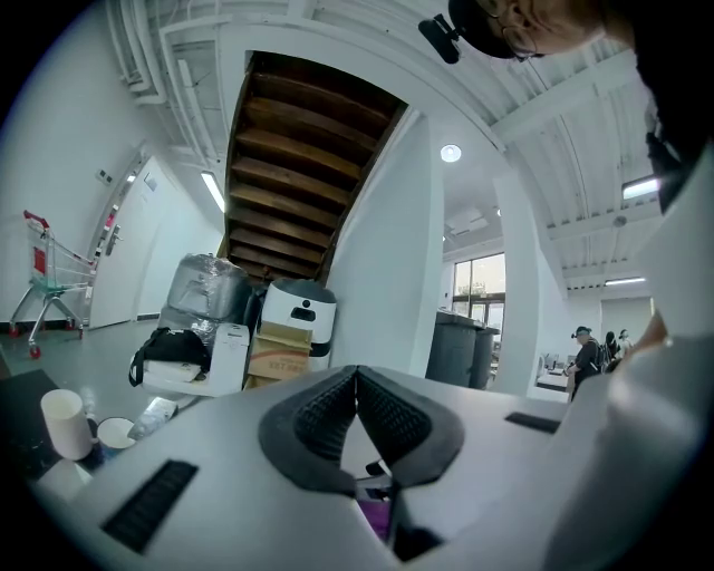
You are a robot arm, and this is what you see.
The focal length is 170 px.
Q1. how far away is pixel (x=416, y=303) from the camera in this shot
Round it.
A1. 2 ft

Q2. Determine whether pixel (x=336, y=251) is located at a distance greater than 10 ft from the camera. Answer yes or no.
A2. No

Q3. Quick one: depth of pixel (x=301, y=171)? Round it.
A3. 4 ft

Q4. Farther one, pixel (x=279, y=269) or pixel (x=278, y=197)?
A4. Pixel (x=279, y=269)

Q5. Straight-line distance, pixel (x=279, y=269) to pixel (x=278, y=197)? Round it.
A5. 3 ft

